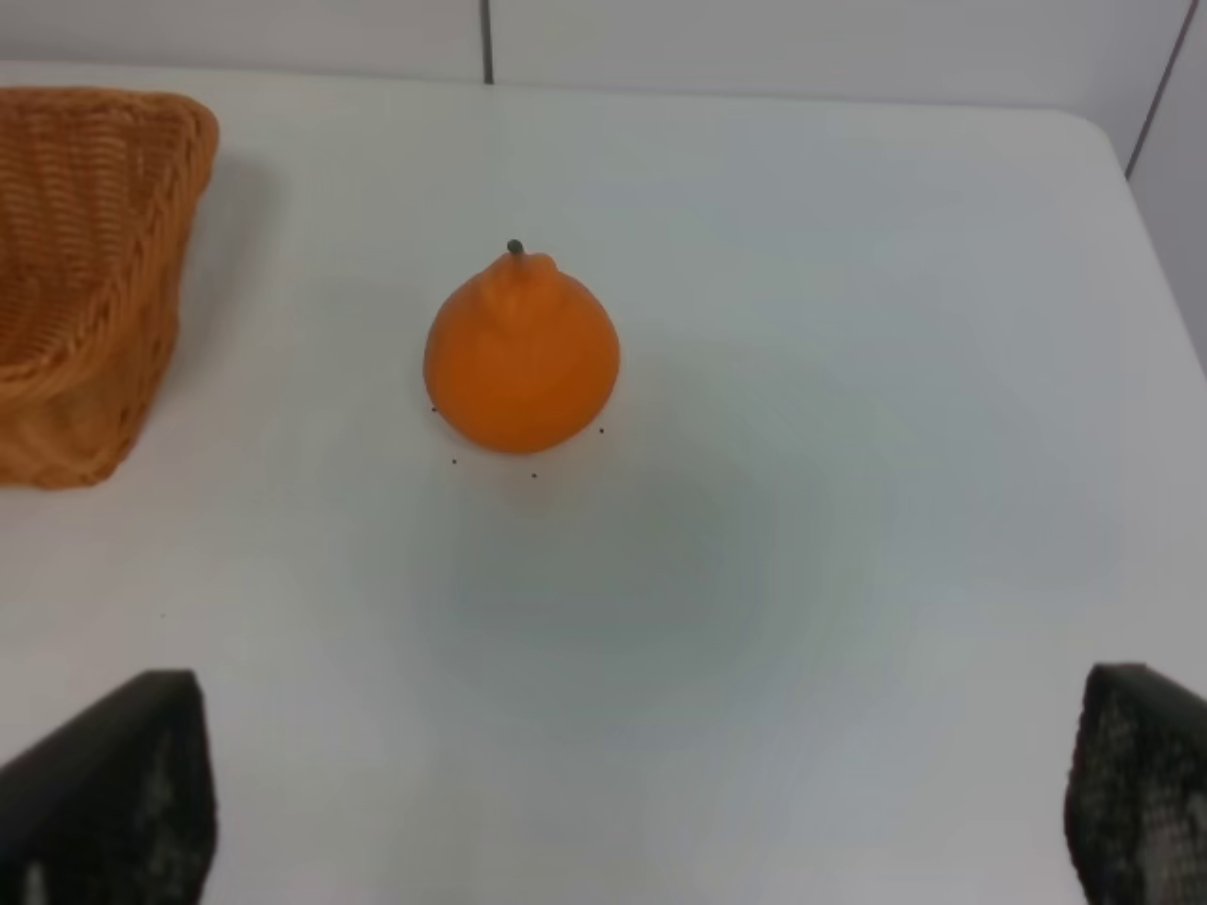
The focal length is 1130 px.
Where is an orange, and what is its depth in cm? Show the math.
Position in the image: (521, 357)
Endpoints: (452, 427), (588, 291)
Size in pixels = sqrt((588 - 452)**2 + (427 - 291)**2) = 192 px
True size ~ 8.1 cm
Distance = focal length * true size / size in pixels = 1130 * 8.1 / 192 = 47.7 cm
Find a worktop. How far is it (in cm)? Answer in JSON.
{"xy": [849, 566], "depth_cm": 44.8}
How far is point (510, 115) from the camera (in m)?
0.67
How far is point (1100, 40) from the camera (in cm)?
64.6
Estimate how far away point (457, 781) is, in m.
0.40
